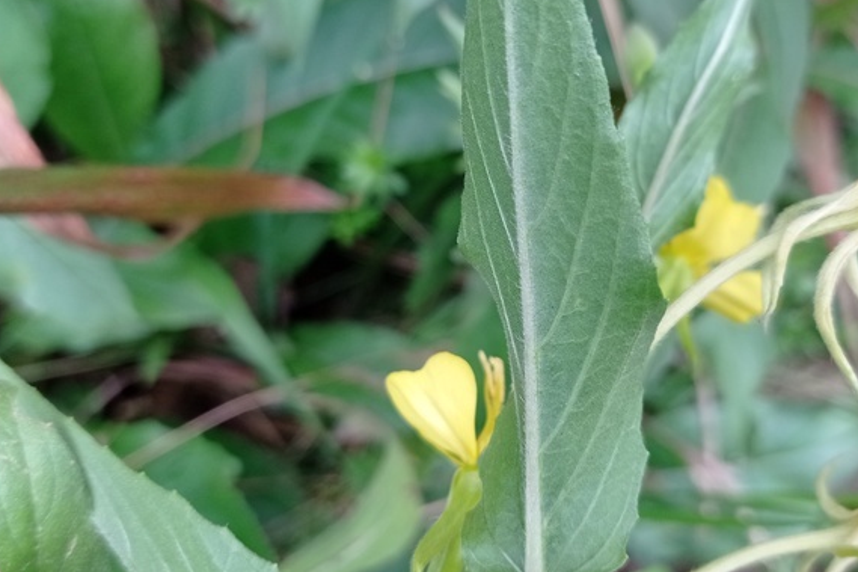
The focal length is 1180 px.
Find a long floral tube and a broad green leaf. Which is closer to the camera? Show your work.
Long floral tube: at (715, 282), depth: about 16.1 cm
Broad green leaf: at (695, 91), depth: about 20.5 cm
Comparison: 16.1 < 20.5
Answer: long floral tube
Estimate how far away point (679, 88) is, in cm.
20.6
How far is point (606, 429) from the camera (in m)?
0.161
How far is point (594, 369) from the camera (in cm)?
15.9
